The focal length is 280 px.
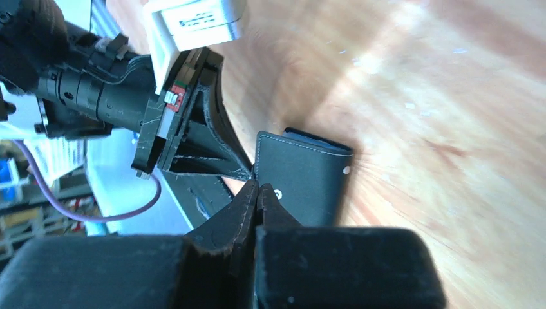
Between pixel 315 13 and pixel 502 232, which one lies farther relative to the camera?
pixel 315 13

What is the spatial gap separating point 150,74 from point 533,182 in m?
0.240

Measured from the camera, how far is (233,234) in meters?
0.077

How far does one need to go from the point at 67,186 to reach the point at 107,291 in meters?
5.144

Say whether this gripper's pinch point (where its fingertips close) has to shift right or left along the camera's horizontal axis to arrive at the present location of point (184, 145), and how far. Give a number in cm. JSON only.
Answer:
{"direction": "left", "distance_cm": 6.5}

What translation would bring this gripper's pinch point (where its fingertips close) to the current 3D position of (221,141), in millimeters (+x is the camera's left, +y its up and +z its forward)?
(32, 27, 70)

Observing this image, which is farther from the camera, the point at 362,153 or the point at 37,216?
the point at 37,216

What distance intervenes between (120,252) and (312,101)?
8.58 inches

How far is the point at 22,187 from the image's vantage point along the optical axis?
11.822 ft

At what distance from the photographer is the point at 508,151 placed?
0.151 meters

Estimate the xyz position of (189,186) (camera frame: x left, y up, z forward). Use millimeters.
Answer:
(121, -50, 414)

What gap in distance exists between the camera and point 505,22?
0.470ft

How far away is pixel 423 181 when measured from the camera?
0.608ft

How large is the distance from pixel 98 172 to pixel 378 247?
917mm

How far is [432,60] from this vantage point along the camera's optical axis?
16.9cm

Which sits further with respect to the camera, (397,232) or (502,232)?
(502,232)

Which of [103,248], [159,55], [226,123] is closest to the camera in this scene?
[103,248]

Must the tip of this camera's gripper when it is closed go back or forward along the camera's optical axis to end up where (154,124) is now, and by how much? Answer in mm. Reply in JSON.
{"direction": "forward", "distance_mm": 35}

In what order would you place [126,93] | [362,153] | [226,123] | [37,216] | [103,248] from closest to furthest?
[103,248] → [126,93] → [362,153] → [226,123] → [37,216]

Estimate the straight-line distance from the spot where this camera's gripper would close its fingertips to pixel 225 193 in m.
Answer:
0.216

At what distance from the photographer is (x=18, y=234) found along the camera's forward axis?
12.548 feet

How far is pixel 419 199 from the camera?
18.9cm

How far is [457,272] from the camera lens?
0.181 metres

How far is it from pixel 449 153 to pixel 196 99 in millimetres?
168

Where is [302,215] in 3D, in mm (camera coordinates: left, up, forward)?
(-28, -53, 237)

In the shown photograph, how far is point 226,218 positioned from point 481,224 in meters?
0.163

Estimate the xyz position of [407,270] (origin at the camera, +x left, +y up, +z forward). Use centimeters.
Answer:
(-1.6, -1.4, 3.2)
